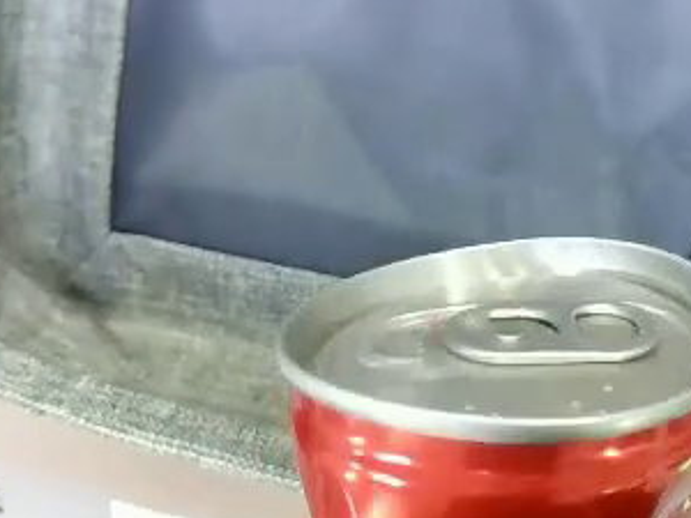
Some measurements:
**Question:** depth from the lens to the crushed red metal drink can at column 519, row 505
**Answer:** 8.7 centimetres.

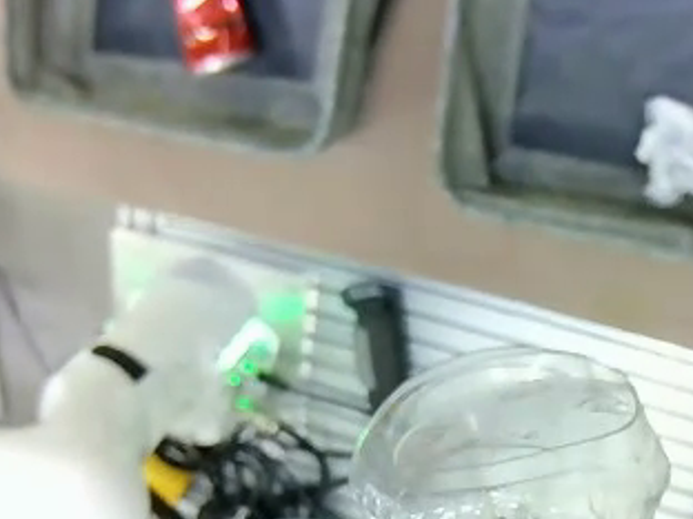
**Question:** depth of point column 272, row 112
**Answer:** 61.1 centimetres.

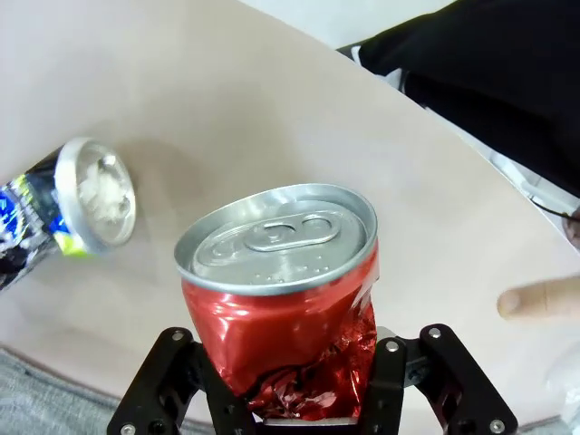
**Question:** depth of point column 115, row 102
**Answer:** 12.6 centimetres.

